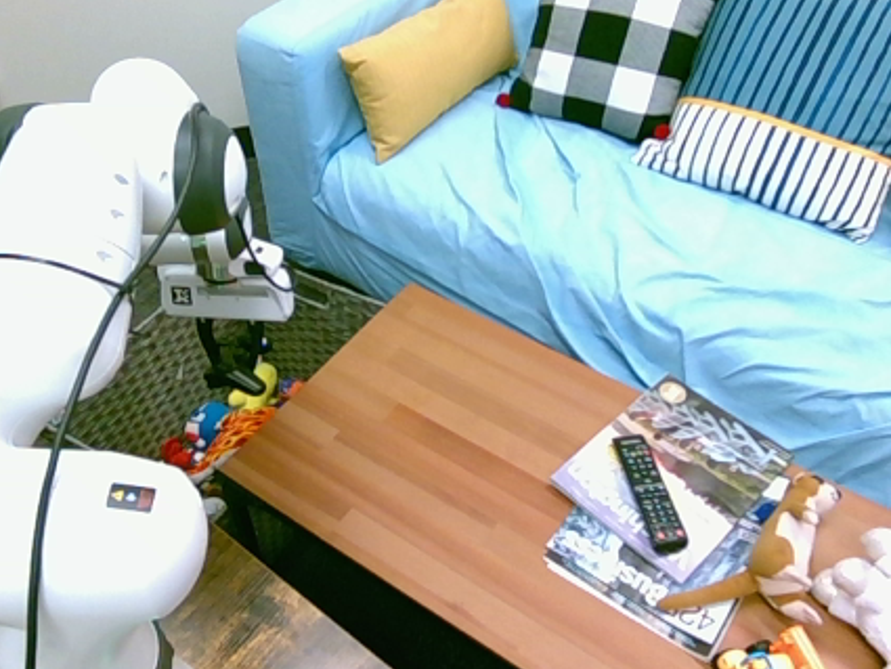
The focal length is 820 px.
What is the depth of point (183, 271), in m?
1.22
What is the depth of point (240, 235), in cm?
107.0
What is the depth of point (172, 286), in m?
1.23
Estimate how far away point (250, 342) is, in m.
1.27
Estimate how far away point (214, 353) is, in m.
1.29
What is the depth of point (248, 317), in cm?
124.9
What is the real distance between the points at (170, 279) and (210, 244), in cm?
19.5
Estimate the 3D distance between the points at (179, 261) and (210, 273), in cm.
10.6
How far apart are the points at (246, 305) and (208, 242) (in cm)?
18.7
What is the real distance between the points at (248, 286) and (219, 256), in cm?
14.2
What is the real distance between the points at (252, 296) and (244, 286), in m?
0.02
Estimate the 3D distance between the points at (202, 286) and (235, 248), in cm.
17.7
